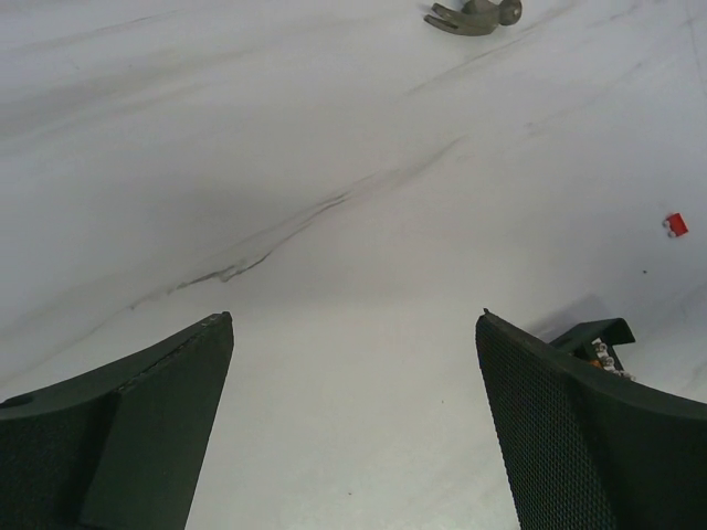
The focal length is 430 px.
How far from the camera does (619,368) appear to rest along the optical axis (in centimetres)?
29.3

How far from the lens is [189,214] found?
0.808 ft

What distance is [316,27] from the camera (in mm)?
299

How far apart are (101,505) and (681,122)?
1.674 ft

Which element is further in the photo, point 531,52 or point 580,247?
point 531,52

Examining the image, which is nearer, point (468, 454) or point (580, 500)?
point (580, 500)

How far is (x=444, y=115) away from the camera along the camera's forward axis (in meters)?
0.316

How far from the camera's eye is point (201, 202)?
250 millimetres

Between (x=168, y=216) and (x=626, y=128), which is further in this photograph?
(x=626, y=128)

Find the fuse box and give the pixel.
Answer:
(597, 335)

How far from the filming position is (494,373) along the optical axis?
0.131 metres

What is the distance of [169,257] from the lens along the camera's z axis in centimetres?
23.8

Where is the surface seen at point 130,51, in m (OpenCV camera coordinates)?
(-0.133, -0.129, 0.256)

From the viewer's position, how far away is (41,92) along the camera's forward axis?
0.237 meters

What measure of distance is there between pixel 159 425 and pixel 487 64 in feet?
1.134

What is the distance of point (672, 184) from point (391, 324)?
300mm

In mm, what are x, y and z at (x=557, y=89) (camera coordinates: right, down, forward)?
(170, -148, 358)

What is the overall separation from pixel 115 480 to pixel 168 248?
0.174 m
